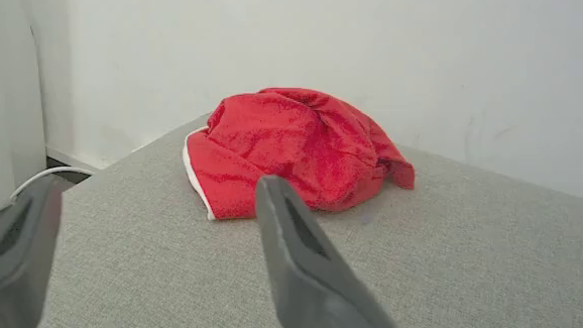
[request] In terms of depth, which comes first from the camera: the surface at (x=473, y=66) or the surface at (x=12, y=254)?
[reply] the surface at (x=12, y=254)
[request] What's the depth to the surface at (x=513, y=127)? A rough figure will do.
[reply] about 69 cm
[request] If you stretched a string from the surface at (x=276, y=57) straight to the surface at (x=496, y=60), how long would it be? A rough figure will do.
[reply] about 30 cm
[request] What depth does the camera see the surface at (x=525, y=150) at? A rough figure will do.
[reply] about 69 cm
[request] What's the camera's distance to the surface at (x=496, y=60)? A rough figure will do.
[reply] about 66 cm
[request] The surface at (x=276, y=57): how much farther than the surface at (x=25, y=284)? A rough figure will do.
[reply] about 70 cm
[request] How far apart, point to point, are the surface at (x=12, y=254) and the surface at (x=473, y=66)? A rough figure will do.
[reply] about 67 cm
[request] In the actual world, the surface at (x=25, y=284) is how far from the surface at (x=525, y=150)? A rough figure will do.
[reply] about 70 cm
